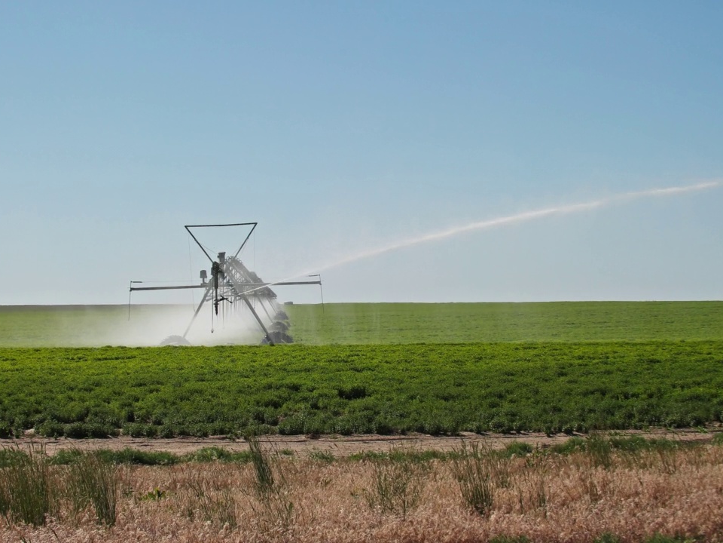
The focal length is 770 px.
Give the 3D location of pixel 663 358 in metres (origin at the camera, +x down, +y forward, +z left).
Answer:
(4.27, 38.41, -14.79)

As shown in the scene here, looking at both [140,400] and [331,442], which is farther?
[140,400]

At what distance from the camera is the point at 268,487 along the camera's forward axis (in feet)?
37.8

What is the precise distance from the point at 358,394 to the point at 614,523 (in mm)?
18915

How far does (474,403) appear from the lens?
24.2 m

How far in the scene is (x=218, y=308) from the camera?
210 ft

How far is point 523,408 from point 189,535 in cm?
1618

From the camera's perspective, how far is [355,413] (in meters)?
22.6

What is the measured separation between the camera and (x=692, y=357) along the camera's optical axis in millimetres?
39308

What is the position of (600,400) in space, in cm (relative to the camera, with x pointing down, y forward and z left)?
(413, 2493, -762)

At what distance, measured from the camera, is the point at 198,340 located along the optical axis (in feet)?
212

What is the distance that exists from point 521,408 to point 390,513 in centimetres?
1439

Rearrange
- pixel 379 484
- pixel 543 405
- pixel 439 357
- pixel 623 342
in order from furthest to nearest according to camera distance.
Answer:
pixel 623 342 → pixel 439 357 → pixel 543 405 → pixel 379 484

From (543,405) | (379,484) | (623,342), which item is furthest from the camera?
(623,342)

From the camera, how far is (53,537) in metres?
8.46

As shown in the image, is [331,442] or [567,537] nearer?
[567,537]

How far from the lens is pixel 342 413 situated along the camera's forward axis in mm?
23731

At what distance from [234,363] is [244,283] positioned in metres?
27.9

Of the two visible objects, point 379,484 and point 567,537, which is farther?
point 379,484

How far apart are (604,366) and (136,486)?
2651 cm

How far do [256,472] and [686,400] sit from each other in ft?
56.9

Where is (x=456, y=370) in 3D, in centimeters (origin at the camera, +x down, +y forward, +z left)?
(431, 3363, -409)

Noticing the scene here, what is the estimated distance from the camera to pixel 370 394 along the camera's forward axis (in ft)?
89.8
